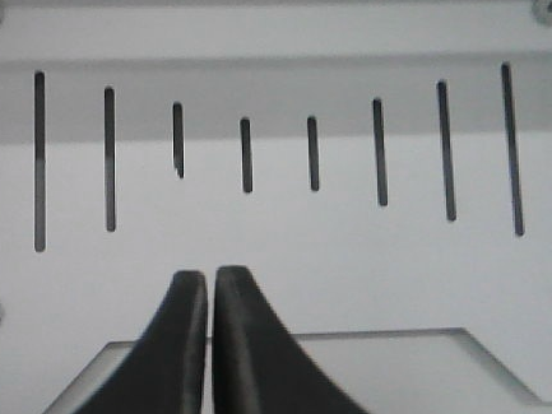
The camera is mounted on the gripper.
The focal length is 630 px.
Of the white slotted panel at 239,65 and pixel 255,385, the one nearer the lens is pixel 255,385.
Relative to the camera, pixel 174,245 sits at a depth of 0.878 metres.
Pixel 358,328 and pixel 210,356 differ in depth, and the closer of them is pixel 210,356.
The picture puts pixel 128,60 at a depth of 0.875 metres.
